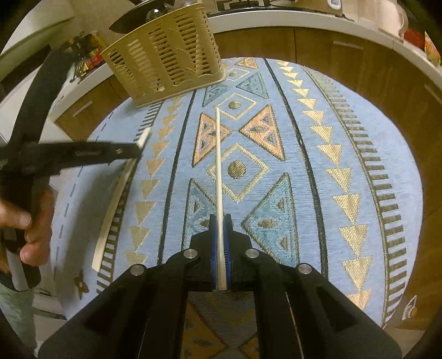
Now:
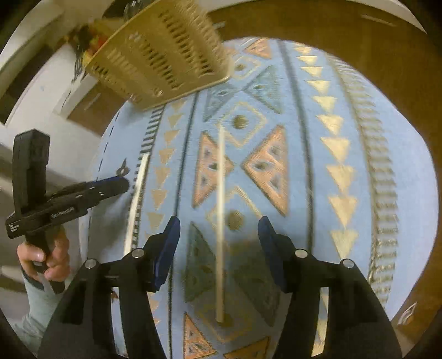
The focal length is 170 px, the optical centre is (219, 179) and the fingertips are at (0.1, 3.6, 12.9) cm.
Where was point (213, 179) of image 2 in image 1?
[212, 142]
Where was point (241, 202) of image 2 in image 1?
[240, 154]
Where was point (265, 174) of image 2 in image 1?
[260, 134]
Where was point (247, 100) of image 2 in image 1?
[239, 92]
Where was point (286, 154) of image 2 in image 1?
[276, 121]
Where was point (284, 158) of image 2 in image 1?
[274, 123]
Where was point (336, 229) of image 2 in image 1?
[330, 167]
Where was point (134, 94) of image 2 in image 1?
[138, 88]
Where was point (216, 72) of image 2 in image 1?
[214, 73]
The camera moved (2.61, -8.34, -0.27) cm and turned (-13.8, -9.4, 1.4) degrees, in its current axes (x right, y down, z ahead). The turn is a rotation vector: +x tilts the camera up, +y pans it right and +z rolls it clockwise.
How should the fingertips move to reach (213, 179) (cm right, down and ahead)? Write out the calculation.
Same point in image 1: (212, 142)
Lens distortion: small
Without the rotation = (212, 142) rotated by (13.8, 9.4, -1.4) degrees = (239, 95)
Shift in y = 95 - 179 = -84 px
Pixels from centre = 95 - 179 = -84 px
Depth = (focal length × move down - pixels from centre × move ahead) / shift = (170 × (-8.34) - (-84) × (-0.27)) / (-84) = (-1417.8 - 22.68) / (-84) = -1440.48 / (-84) = 17.1 cm
Right of the camera = (x - centre x) × depth / focal length = (213 - 219) × 17.1 / 170 = -0.6 cm
Down from the camera = (y - centre y) × depth / focal length = (179 - 179) × 17.1 / 170 = 0.0 cm
From the fingertips = (right, down, depth) - fingertips = (-0.6, 0.0, 17.1) - (0.1, 3.6, 12.9) = (-0.7, -3.6, 4.2) cm
Between the fingers? no
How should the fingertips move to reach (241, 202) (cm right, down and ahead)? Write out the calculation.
Same point in image 1: (240, 154)
Lens distortion: small
Without the rotation = (240, 154) rotated by (13.8, 9.4, -1.4) degrees = (271, 107)
Shift in y = 107 - 202 = -95 px
Pixels from centre = 107 - 179 = -72 px
Depth = (focal length × move down - pixels from centre × move ahead) / shift = (170 × (-8.34) - (-72) × (-0.27)) / (-95) = (-1417.8 - 19.44) / (-95) = -1437.24 / (-95) = 15.1 cm
Right of the camera = (x - centre x) × depth / focal length = (241 - 219) × 15.1 / 170 = 2.0 cm
Down from the camera = (y - centre y) × depth / focal length = (202 - 179) × 15.1 / 170 = 2.0 cm
From the fingertips = (right, down, depth) - fingertips = (2.0, 2.0, 15.1) - (0.1, 3.6, 12.9) = (1.9, -1.6, 2.2) cm
Between the fingers? no
